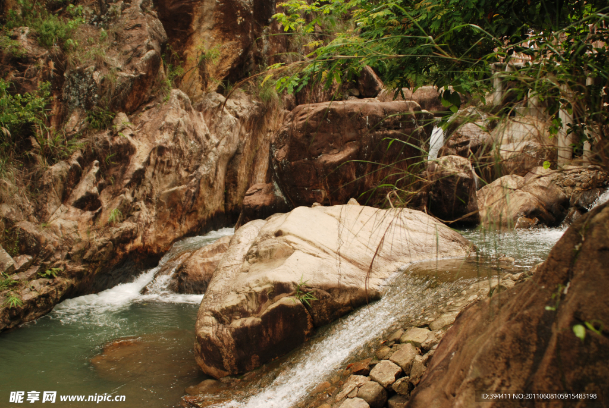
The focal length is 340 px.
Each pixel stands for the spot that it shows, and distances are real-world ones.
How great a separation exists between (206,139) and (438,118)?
8.46m

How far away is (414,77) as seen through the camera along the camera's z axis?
1877mm

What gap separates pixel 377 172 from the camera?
23.4ft

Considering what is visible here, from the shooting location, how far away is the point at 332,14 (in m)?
2.68

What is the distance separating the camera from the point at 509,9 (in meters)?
1.79

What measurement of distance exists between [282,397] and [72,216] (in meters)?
5.62

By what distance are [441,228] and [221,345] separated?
11.5ft

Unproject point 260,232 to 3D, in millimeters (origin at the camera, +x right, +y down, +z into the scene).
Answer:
(-655, 427, 4984)

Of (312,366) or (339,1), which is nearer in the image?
(339,1)

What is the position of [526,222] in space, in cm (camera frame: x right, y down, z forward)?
(479, 39, 729)

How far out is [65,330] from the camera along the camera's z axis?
5.04 metres

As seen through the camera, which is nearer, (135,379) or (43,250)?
(135,379)

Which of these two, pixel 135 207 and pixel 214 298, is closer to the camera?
pixel 214 298

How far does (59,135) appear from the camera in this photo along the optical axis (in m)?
6.68

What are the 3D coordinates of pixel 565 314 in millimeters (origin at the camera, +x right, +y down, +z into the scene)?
(1027, 437, 1327)

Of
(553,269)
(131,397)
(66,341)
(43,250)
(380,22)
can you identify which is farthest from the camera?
(43,250)

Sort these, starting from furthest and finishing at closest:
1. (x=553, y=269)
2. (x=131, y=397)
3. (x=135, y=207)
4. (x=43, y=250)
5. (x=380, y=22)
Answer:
(x=135, y=207)
(x=43, y=250)
(x=131, y=397)
(x=380, y=22)
(x=553, y=269)

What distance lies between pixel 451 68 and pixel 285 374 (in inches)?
117

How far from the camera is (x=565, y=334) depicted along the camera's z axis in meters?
1.30

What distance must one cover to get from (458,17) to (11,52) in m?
8.25

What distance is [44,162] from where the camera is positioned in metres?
6.42

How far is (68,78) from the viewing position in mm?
7180

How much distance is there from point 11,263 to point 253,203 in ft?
14.8
